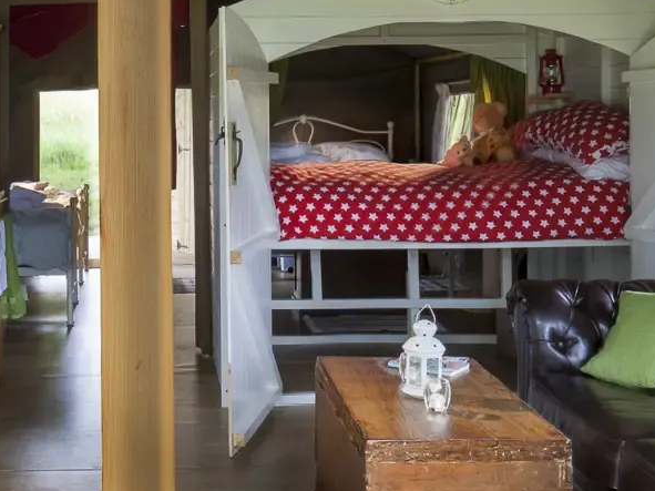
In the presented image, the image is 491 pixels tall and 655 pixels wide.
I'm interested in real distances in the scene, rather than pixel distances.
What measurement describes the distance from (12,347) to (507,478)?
4.44 m

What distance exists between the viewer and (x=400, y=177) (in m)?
6.33

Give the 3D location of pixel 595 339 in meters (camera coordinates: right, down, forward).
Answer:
(0.87, 0.31, 4.38)

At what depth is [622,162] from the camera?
6.07 metres

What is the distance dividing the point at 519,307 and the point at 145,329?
2.84 metres

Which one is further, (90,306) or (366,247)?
(90,306)

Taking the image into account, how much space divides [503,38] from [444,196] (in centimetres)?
189

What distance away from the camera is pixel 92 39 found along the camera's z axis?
9.21 meters

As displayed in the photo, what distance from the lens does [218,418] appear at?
5.29 meters

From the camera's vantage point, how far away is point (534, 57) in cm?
749

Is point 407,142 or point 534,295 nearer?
point 534,295

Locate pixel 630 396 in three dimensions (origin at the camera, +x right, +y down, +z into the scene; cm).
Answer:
(88, 45, 396)

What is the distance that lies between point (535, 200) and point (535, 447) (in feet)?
10.0

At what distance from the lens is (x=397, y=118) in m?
10.0

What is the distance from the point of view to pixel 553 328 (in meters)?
4.36

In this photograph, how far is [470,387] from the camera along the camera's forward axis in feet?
12.0

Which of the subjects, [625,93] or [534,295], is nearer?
[534,295]

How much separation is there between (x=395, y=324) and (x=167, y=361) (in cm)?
590

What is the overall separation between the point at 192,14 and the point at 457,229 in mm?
1655

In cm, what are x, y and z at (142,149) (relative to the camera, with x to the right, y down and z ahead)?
(-25, -13, 168)

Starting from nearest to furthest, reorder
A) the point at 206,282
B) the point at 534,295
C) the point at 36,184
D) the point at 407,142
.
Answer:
the point at 534,295 < the point at 206,282 < the point at 36,184 < the point at 407,142

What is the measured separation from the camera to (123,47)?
165 cm

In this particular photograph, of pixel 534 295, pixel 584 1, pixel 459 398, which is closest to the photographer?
pixel 459 398
